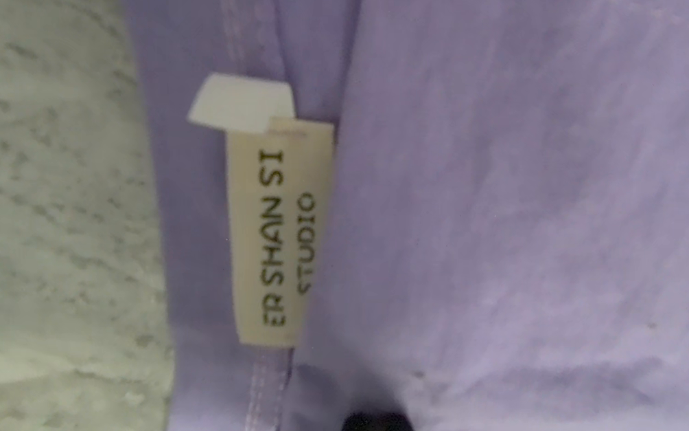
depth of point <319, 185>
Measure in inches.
3.1 inches

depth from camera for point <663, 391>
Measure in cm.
8.7 centimetres

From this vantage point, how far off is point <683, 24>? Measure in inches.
2.4 inches

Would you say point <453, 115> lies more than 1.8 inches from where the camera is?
yes

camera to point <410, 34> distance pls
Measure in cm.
6.6 centimetres

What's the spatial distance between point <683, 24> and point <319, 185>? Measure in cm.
5.8 centimetres

